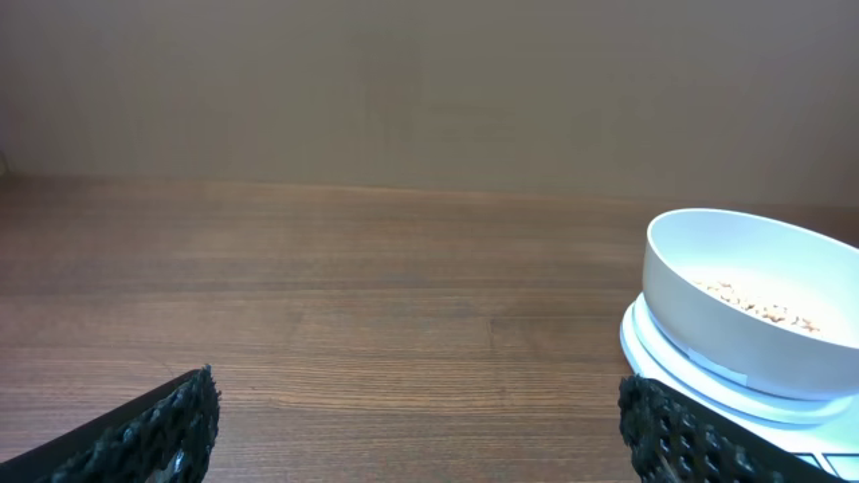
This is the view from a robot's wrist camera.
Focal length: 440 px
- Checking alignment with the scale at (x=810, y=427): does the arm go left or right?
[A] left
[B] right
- [B]
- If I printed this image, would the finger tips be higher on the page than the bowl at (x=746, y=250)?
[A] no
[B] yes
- [A]
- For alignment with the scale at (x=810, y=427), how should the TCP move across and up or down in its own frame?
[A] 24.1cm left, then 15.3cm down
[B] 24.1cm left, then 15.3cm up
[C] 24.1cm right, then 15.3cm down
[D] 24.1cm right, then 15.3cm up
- [C]
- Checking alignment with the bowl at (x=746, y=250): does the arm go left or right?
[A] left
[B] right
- [B]
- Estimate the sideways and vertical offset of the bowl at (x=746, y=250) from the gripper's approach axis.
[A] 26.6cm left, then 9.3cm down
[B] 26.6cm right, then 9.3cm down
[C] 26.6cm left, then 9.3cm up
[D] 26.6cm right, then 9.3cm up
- [B]
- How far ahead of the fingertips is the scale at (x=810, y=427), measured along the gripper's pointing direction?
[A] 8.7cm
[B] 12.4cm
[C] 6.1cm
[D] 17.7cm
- [B]
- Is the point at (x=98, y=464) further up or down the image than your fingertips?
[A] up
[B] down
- [B]
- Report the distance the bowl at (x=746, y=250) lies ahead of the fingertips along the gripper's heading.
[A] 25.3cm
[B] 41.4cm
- [A]
